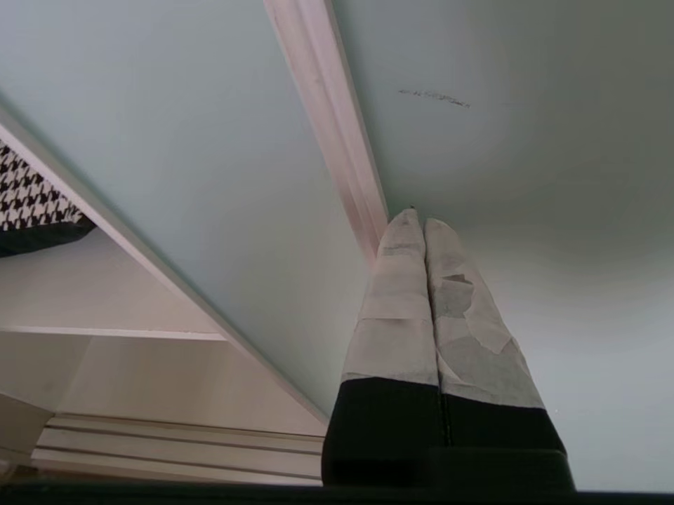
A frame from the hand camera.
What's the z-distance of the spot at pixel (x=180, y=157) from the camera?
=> 18.6 centimetres
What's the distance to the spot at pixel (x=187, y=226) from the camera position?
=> 22.7 centimetres
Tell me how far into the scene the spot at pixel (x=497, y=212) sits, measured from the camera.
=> 17.2 centimetres
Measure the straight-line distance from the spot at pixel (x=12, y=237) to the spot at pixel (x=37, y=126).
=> 47.7 centimetres
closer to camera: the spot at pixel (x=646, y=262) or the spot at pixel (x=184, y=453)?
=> The spot at pixel (x=646, y=262)
